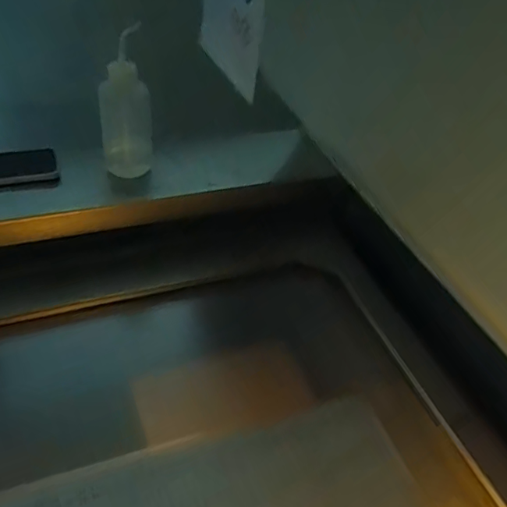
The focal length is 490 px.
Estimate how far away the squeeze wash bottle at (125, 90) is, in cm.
71.5
